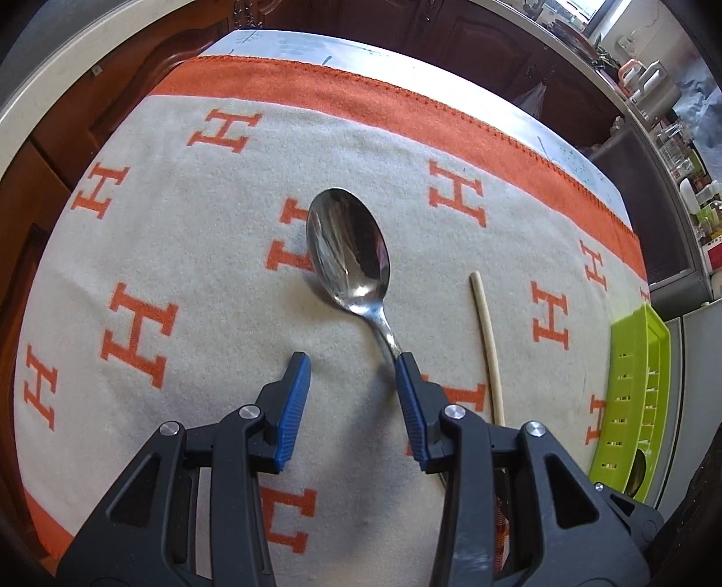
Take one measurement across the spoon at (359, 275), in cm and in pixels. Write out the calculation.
Actual span ≈ 3.5 cm
Edge pixels: (323, 287), (390, 265)
Span in the image = √((390 − 323)² + (287 − 265)²) = 71 px
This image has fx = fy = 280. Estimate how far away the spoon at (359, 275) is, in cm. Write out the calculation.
Depth = focal length × actual span ÷ span in the image = 280 × 3.5 ÷ 71 = 13.8 cm
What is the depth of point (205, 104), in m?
0.17
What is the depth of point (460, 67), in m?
0.62
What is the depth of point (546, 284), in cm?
17.5
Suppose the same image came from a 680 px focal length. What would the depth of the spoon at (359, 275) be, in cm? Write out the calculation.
Depth = focal length × actual span ÷ span in the image = 680 × 3.5 ÷ 71 = 33.5 cm
